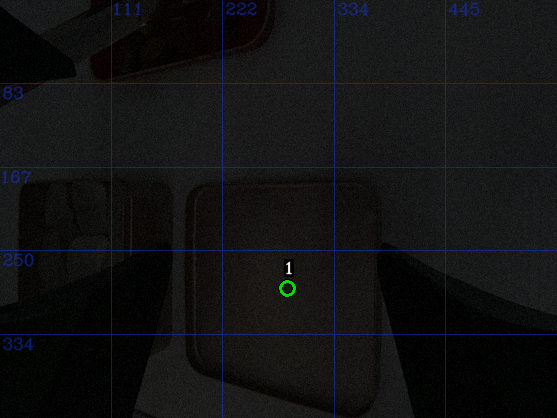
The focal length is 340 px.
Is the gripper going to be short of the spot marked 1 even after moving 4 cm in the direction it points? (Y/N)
Y

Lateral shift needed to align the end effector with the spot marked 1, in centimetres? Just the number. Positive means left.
-1.0

